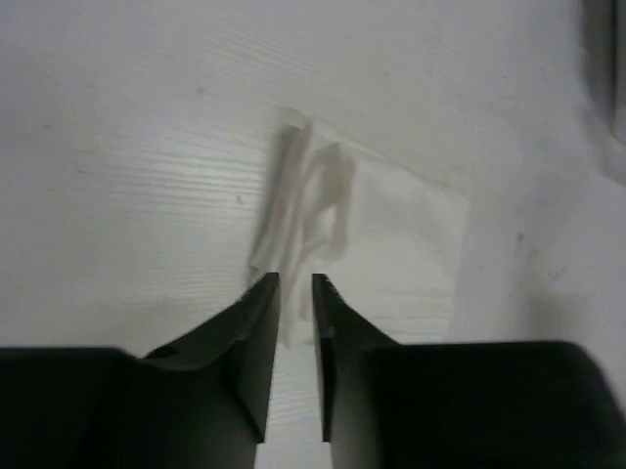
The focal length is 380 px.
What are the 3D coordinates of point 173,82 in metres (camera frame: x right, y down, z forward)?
(-0.072, -0.086, 0.207)

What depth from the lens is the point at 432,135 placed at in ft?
1.040

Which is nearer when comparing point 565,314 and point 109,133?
point 109,133

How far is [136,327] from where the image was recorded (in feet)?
0.643

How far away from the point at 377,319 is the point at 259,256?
4.11 inches

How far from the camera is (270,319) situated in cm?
13.1

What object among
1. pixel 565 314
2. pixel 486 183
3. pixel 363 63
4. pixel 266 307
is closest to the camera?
pixel 266 307

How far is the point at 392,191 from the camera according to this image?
0.812 ft

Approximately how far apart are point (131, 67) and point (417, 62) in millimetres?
220

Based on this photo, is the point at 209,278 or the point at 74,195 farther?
the point at 209,278

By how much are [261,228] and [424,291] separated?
0.490ft

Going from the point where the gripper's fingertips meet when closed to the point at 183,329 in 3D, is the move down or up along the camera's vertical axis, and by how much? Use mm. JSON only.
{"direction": "down", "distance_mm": 33}

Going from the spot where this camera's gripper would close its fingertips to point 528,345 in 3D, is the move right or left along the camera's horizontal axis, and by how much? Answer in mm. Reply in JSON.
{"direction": "right", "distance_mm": 24}

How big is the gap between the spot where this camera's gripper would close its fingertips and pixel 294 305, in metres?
0.077

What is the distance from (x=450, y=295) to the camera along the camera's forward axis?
32.2cm

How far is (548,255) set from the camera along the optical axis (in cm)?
41.4

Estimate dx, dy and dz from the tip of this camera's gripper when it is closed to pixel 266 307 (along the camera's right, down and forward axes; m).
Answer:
(-0.008, 0.005, -0.030)

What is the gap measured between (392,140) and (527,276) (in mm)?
222

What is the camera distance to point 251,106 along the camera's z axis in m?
0.232

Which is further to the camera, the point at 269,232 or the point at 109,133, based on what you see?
the point at 269,232

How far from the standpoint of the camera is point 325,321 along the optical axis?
9.4cm

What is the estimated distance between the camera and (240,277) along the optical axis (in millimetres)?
226

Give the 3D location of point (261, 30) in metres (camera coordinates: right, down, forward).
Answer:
(-0.027, -0.130, 0.235)

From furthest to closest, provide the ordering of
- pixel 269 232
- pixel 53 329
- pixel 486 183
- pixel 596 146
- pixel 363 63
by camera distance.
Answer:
pixel 596 146 → pixel 486 183 → pixel 363 63 → pixel 269 232 → pixel 53 329

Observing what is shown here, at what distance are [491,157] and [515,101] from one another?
0.077m

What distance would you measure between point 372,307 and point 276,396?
0.300ft

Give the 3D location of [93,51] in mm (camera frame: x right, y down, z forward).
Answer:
(-105, -94, 187)
